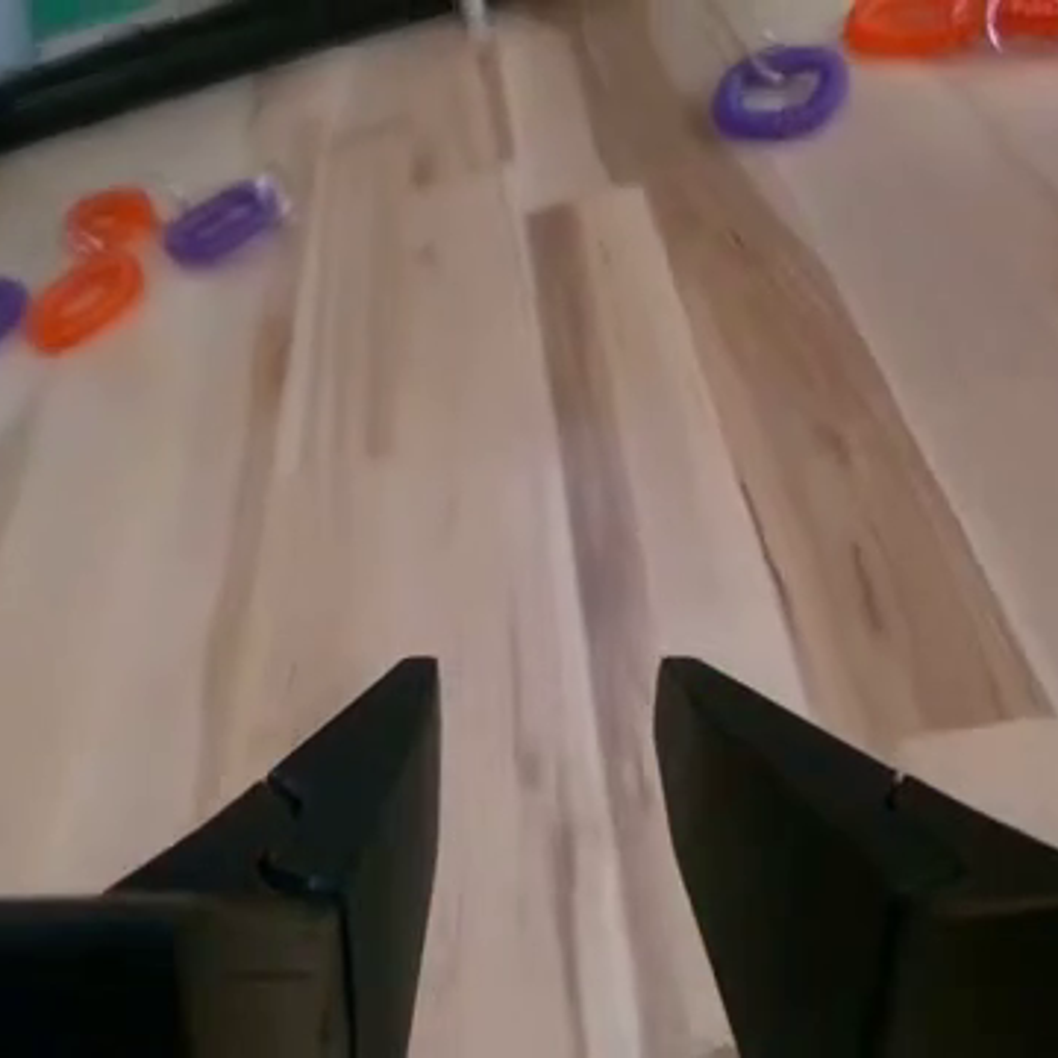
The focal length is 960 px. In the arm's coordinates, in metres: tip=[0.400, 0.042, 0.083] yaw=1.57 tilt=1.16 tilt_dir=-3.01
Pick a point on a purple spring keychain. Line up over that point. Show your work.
Purple spring keychain: at (792, 60)
Going straight down, the gripper lands at: (676, 976)
Error right in the image ~ 0.094 m
Error up in the image ~ 0.313 m
Image right, in the arm's axes = (cos(yaw), sin(yaw)) = (cos(1.57), sin(1.57)) = (0.001, 1.000)
Image up, in the arm's axes = (-sin(yaw), cos(yaw)) = (-1.000, 0.001)
Move = error right * image right + error up * image up = 0.094 * (0.001, 1.000) + 0.313 * (-1.000, 0.001) = (-0.313, 0.094) m
Target = tip + move = (0.400, 0.042) + (-0.313, 0.094) = (0.087, 0.136) m
Distance to move = sqrt((-0.313)**2 + 0.094**2) = 0.327 m
Already lined up (within 0.02 m)? 0.327 >= 0.02, so no
